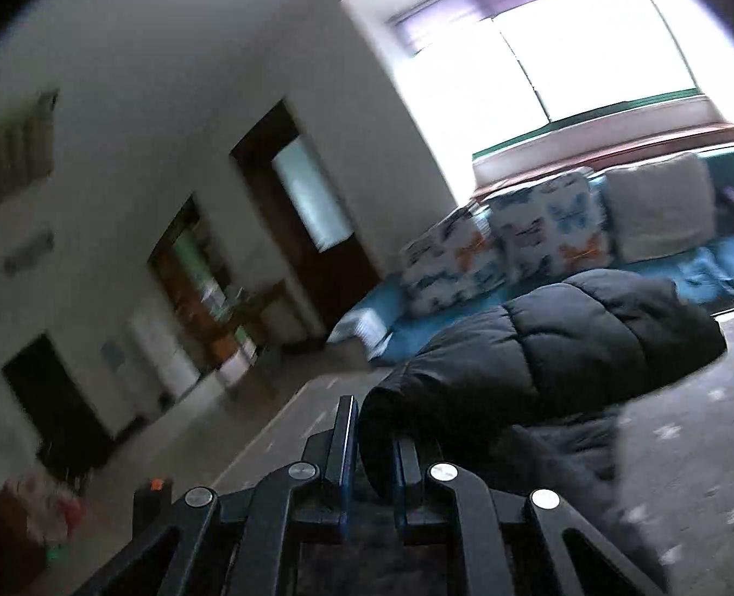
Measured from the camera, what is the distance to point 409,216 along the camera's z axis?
89.46 inches

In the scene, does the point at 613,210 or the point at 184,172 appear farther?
the point at 184,172

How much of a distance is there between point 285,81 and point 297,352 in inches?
113.46

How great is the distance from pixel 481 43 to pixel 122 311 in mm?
5380

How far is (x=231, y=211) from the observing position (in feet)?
10.40

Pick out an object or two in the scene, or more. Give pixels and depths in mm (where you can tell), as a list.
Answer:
- doorway (308, 204): 2881 mm
- sleeve cuff (380, 415)

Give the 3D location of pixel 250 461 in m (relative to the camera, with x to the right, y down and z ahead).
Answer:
(-0.276, 0.382, 0.692)

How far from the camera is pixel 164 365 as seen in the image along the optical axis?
14.178 ft

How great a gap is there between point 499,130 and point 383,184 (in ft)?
3.68

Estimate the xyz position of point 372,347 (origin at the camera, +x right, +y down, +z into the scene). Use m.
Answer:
(0.030, 0.264, 1.773)

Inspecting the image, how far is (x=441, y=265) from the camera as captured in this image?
1.97 metres

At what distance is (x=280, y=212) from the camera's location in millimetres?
2975

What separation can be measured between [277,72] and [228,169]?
1106mm

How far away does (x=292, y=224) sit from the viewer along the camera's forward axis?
300.6 cm

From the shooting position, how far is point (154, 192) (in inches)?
125.02

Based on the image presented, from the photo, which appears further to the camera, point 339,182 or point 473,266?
point 339,182

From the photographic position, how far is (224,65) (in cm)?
207.5

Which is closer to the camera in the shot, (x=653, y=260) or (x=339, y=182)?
(x=653, y=260)
